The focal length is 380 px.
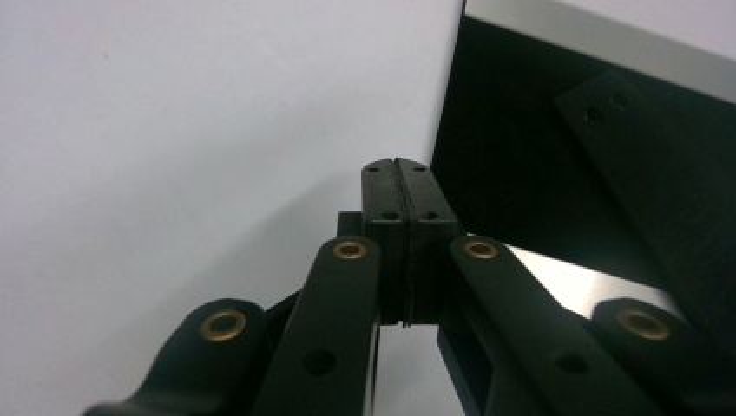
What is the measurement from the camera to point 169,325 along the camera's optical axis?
10.9cm

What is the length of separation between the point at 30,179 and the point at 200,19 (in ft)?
0.275

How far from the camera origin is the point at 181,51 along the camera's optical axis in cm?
14.3

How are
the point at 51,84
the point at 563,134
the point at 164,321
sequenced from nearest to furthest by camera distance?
the point at 164,321 < the point at 51,84 < the point at 563,134

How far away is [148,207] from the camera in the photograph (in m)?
0.120

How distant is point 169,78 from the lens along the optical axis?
0.453 ft

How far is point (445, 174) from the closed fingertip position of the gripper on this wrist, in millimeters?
40

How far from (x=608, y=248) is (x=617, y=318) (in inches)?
3.74

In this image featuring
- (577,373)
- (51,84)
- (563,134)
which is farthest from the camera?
(563,134)

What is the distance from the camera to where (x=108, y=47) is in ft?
0.454

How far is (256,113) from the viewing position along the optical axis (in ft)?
0.456

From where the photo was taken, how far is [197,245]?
4.66 inches

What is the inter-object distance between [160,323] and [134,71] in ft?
0.300

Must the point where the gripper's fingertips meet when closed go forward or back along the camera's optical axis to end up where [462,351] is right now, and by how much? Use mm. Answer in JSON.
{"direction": "back", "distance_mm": 35}

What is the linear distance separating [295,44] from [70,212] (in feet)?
0.328

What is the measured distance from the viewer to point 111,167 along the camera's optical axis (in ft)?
0.403

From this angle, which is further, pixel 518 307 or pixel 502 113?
pixel 502 113

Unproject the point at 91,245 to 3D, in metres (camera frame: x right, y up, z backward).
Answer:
(-0.084, -0.011, -0.113)

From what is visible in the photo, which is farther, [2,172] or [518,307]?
[2,172]

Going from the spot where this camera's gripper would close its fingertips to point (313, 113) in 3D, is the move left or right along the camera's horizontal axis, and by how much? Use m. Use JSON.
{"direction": "left", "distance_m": 0.026}

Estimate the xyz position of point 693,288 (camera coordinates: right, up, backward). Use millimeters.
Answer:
(116, -29, -133)

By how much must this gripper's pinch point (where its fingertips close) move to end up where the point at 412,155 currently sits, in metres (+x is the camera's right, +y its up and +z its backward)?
(0.012, 0.016, -0.036)

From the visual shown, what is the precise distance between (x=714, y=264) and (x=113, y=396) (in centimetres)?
20.1

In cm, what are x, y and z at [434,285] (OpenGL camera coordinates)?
(1.4, -1.6, -7.8)

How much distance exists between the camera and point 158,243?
0.383 ft

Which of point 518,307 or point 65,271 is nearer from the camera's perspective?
point 518,307

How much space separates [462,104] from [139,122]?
0.120m
